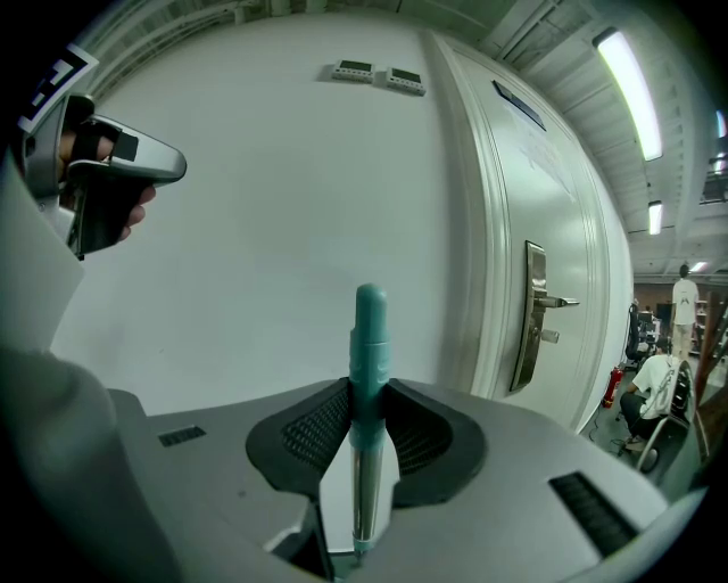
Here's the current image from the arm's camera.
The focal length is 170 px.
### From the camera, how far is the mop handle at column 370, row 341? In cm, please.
9.5 cm

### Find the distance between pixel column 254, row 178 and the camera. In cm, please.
19.3 cm

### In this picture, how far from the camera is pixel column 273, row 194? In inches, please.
7.9 in

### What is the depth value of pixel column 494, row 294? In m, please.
0.244 m

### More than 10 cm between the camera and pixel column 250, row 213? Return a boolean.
true

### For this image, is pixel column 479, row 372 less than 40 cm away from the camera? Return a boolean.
true

